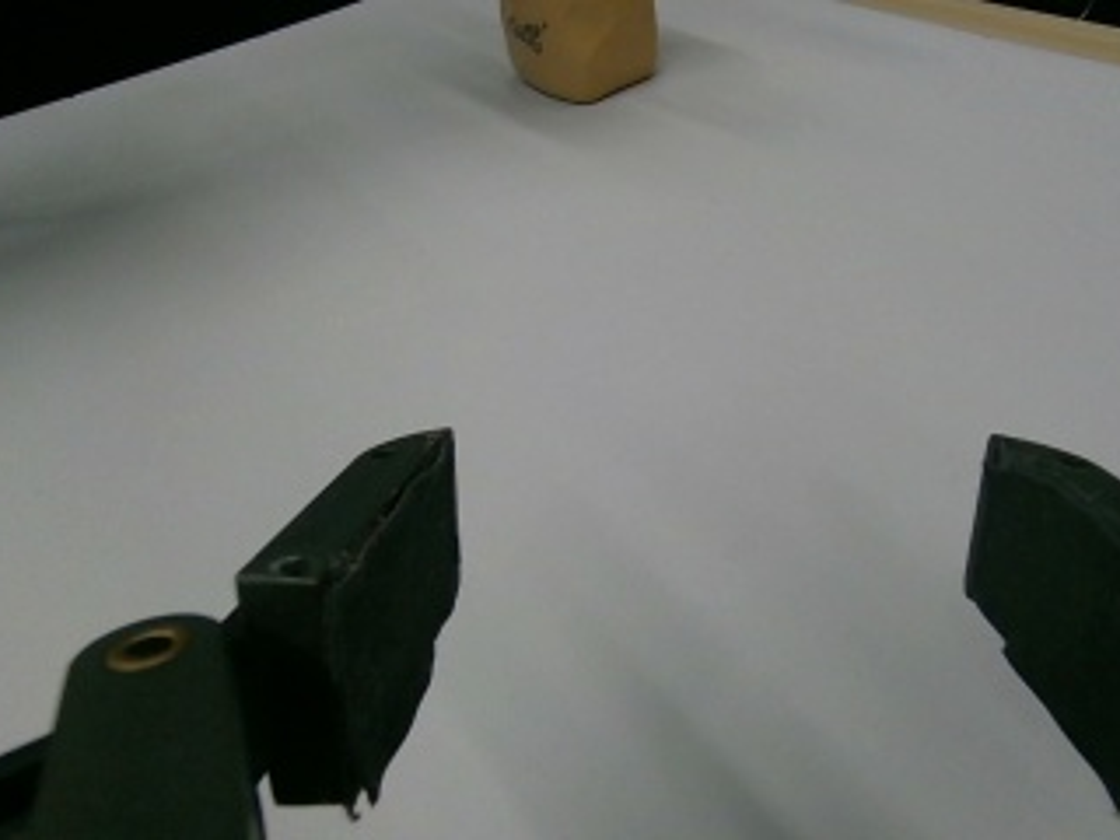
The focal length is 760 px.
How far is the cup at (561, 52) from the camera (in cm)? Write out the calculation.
Real span ~ 7.6 cm
Edges: (509, 52), (656, 52)
Apparent span = 656 - 509 = 147 px
Distance from the camera = focal length * real span / apparent span = 760 * 7.6 / 147 = 39.3 cm
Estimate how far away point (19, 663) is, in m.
0.20
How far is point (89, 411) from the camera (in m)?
0.27
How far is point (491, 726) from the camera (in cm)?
17.0
